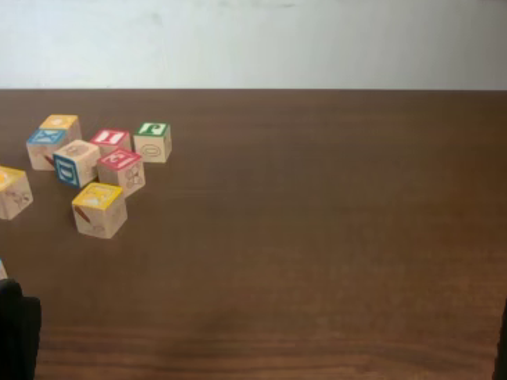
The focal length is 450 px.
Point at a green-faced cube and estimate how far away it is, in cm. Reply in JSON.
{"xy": [154, 135], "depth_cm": 44.6}
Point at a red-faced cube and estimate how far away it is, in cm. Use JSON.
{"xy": [119, 165], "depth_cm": 39.5}
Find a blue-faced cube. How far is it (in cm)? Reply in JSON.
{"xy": [76, 157], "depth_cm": 40.6}
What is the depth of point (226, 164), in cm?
45.9
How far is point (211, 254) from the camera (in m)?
0.345
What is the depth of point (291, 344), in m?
0.278
